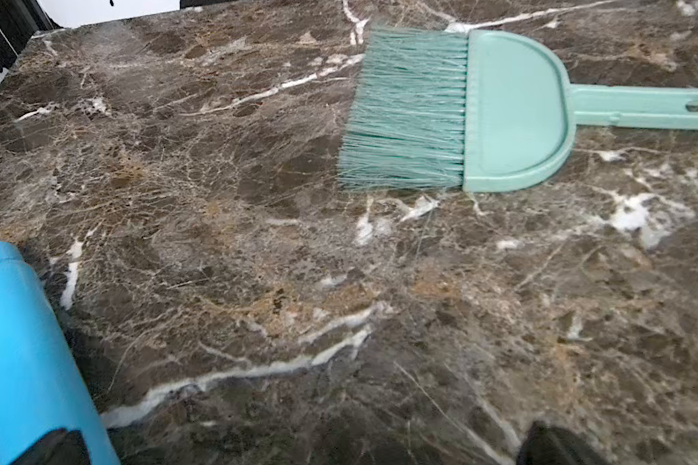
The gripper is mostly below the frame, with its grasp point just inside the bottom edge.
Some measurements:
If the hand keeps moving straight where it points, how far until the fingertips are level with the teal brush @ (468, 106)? 17.9 cm.
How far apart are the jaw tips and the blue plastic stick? 11.6 cm.
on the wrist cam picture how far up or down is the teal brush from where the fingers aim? Up 1.3 cm.
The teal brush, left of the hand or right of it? Right.
